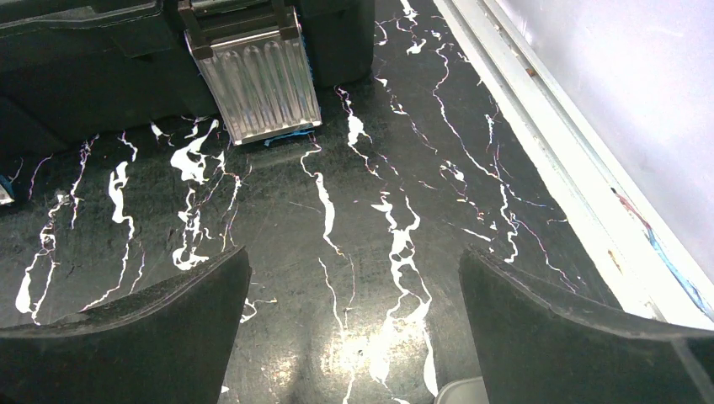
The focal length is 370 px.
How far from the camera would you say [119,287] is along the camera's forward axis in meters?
0.228

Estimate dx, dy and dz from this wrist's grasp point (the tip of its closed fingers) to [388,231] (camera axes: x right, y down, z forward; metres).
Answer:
(0.022, -0.003, 0.087)

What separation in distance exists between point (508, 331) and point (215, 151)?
0.792 ft

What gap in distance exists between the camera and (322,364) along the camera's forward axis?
20.1 cm

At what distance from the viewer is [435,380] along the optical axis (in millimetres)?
194

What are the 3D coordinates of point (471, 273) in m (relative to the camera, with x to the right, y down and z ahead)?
(0.042, 0.025, 0.133)

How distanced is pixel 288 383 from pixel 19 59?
0.228 m

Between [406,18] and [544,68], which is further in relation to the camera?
[406,18]

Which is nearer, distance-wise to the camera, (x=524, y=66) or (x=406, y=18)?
(x=524, y=66)

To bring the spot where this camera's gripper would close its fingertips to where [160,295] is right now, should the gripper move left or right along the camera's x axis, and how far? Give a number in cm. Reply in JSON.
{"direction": "left", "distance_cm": 4.8}

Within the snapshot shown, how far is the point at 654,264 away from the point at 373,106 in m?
0.217

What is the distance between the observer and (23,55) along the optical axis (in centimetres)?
19.4

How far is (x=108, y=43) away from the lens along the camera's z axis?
19.6 centimetres

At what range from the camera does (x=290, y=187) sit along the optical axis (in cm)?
25.6

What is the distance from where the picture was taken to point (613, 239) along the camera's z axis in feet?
0.765

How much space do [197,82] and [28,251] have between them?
16.1 cm

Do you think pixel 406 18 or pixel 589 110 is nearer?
pixel 589 110

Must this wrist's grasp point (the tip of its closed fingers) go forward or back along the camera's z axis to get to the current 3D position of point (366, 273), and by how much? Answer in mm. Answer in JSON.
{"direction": "forward", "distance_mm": 75}

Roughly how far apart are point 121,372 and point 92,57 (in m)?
0.214

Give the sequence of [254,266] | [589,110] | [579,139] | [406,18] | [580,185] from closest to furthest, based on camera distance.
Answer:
[254,266], [580,185], [579,139], [589,110], [406,18]

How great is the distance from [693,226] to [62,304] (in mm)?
407

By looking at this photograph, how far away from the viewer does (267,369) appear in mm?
201

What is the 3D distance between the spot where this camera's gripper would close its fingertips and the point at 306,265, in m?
0.086

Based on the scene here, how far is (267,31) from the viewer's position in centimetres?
21.3

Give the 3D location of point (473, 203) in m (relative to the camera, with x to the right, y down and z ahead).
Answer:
(0.077, -0.002, 0.243)

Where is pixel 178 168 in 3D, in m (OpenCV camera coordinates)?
(-0.133, -0.027, 0.269)

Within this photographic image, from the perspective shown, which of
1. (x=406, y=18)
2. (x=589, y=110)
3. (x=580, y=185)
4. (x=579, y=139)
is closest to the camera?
(x=580, y=185)
